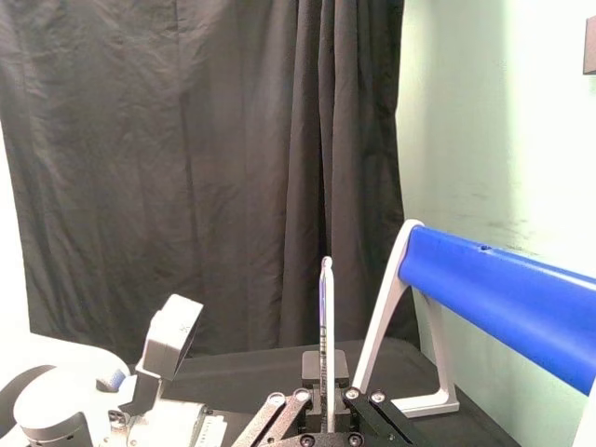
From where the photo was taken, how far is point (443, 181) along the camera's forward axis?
1052 mm

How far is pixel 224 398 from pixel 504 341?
1.386 feet

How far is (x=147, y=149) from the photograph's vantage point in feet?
3.916

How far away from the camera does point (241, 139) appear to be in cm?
112.9

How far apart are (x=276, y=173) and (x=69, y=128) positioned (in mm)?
760

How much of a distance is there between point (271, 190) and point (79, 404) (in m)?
0.826

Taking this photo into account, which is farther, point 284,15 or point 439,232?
point 284,15

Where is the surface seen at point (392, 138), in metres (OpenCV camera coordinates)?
(0.235, -0.236, 0.948)

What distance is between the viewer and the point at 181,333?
23.3cm

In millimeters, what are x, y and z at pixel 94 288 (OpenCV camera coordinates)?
(-746, 212, 1312)

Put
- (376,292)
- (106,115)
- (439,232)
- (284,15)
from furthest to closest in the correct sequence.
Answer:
1. (106,115)
2. (284,15)
3. (376,292)
4. (439,232)

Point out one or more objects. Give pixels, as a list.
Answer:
- rod [326, 326]

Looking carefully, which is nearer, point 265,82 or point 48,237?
point 265,82

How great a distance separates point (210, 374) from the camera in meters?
0.621

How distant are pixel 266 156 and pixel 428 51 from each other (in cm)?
57.5

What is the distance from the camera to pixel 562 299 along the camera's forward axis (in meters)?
0.247

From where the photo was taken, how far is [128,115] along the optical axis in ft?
3.902

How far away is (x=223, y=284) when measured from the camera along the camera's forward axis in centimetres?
120.6
